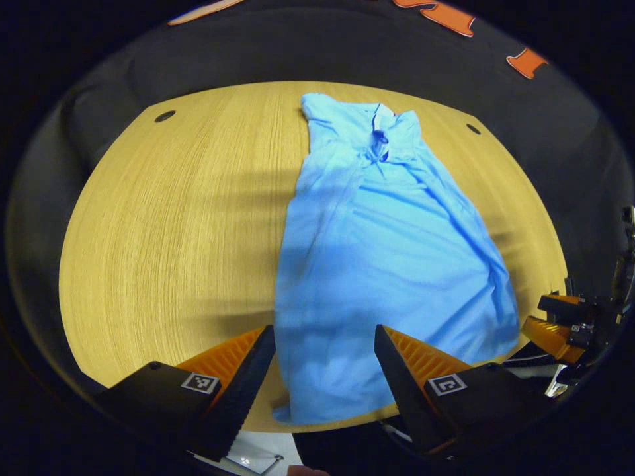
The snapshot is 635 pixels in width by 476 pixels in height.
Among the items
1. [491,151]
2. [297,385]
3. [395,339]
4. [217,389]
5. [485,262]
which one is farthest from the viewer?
[491,151]

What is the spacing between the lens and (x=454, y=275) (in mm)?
212

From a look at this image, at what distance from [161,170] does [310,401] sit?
39.5 cm

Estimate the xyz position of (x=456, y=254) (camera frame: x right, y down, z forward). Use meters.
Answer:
(0.175, 0.023, 0.225)

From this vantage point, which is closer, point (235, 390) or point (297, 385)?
point (235, 390)

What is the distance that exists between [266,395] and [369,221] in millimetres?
238

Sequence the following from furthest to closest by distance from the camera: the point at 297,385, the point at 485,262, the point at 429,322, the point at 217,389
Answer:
the point at 485,262 → the point at 429,322 → the point at 297,385 → the point at 217,389

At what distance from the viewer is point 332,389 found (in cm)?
14.8

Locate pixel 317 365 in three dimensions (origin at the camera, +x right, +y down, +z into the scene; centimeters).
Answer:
(-0.1, 13.0, 15.9)

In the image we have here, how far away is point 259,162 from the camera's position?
0.875 feet

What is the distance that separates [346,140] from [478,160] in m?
0.327

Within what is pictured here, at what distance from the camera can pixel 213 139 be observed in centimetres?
28.9

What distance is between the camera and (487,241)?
0.225 meters

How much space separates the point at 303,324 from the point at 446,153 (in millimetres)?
416

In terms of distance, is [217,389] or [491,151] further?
[491,151]

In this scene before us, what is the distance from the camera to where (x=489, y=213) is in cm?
27.1

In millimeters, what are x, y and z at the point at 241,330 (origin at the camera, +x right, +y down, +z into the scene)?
(-72, 97, 172)

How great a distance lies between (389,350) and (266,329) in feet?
0.286

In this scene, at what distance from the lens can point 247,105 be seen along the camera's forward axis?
13.91 inches

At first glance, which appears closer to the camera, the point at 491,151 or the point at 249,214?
the point at 249,214

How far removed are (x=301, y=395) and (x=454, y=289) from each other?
0.688 ft

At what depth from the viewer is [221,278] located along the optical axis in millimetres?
191

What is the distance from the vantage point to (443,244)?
9.03 inches
